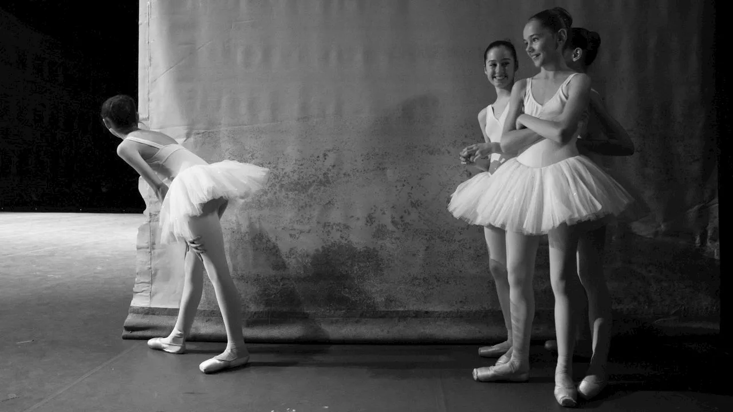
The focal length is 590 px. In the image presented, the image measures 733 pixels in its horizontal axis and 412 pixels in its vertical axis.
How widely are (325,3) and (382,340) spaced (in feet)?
5.91

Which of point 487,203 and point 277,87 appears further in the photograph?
point 277,87

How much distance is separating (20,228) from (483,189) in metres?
8.17

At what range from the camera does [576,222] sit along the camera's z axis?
208 centimetres

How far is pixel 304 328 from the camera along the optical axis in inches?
123

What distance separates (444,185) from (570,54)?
37.5 inches

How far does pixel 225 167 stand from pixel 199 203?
27 cm

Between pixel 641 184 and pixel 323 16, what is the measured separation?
189 cm

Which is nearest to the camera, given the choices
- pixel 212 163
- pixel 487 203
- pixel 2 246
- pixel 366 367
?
pixel 487 203

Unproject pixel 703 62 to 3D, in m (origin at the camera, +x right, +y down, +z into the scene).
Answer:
(1.73, -0.74, 3.00)

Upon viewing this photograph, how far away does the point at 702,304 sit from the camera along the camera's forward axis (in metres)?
3.04

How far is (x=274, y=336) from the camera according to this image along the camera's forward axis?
123 inches

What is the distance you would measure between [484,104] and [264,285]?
152 cm

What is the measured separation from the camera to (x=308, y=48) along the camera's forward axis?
311cm

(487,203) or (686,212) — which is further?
(686,212)

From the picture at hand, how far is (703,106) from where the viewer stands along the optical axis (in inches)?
119

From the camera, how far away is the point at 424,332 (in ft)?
10.1

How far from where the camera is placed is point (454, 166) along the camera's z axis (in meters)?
3.09

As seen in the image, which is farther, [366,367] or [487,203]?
[366,367]

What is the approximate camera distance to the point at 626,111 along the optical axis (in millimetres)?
3031

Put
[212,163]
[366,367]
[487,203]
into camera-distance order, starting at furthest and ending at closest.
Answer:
1. [212,163]
2. [366,367]
3. [487,203]

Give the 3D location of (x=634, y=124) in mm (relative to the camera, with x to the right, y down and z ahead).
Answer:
(1391, -423, 3035)

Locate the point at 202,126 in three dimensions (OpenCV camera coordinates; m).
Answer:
(-0.89, -0.43, 3.16)
